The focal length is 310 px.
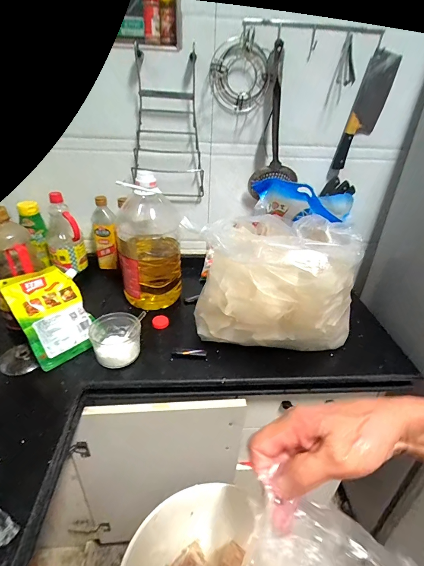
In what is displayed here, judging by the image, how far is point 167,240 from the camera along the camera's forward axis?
2.711 feet

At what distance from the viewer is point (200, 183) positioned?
0.893 m

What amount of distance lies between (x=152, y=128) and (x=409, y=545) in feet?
5.075

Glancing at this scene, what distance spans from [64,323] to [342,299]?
587 mm

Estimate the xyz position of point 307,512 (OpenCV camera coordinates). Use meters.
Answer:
(0.077, 0.185, 0.253)

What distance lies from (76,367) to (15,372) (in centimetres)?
11.9

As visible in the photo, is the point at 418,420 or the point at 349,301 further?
the point at 349,301

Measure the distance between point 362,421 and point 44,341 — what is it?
24.39 inches

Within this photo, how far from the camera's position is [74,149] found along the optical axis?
84.6 centimetres

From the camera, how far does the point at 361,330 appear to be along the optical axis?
793mm

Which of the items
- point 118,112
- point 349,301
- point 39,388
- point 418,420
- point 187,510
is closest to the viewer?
point 418,420

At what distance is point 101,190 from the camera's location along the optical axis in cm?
90.2

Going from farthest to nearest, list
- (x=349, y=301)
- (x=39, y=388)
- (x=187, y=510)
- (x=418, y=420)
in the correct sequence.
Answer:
(x=349, y=301) → (x=39, y=388) → (x=187, y=510) → (x=418, y=420)

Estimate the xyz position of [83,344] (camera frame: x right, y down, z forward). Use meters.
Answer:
(-0.284, 0.136, 0.696)

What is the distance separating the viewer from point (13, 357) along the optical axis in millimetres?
661

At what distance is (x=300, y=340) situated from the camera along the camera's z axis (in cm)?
67.0

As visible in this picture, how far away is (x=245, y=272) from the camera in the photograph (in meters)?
0.637

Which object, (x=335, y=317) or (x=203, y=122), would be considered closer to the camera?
(x=335, y=317)

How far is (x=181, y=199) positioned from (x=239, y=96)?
0.307 meters

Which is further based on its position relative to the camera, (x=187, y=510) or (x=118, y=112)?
(x=118, y=112)

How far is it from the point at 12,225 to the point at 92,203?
31.0cm

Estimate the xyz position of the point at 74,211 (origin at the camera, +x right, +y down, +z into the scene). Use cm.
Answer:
(-40.5, -21.0, 92.2)

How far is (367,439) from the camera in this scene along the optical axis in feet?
0.804
